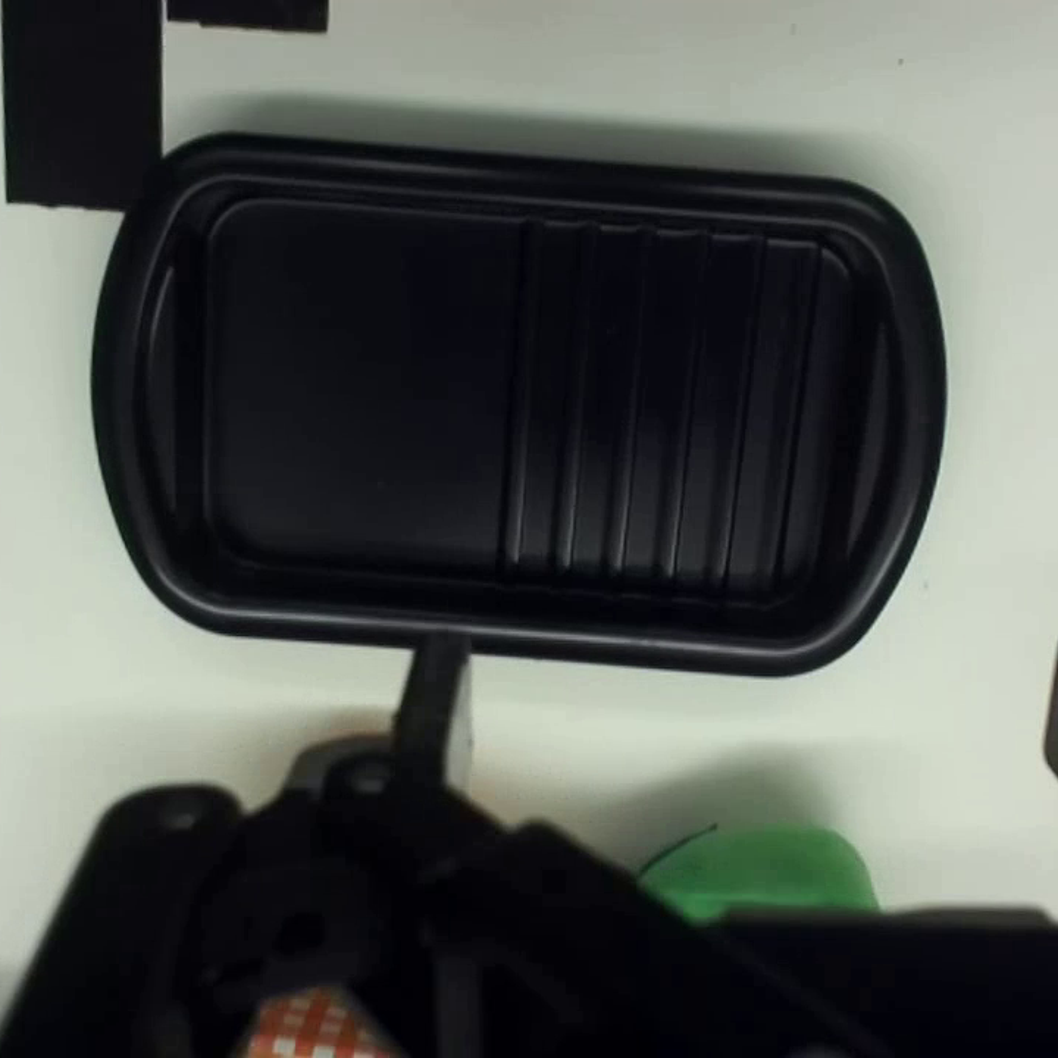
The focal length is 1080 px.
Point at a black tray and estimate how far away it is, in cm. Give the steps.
Position in the image: (519, 398)
Endpoints: (95, 373), (939, 438)
Size in pixels = √((939 - 95)² + (438 - 373)²) = 846 px
Actual size ≈ 25.6 cm
Depth = focal length × actual size / size in pixels = 1080 × 25.6 / 846 = 32.7 cm
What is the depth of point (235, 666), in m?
0.373
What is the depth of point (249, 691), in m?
0.375
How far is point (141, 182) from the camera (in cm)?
32.1
